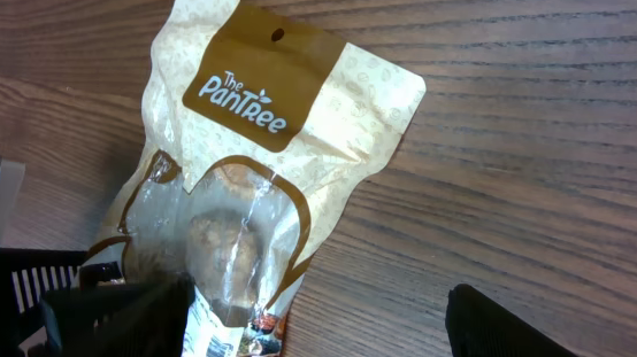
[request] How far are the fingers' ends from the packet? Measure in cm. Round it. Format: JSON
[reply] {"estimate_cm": 11}
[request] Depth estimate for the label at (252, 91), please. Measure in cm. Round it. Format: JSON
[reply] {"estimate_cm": 19}
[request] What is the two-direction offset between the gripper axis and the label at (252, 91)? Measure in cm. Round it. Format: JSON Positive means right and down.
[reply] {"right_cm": -4, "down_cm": -3}
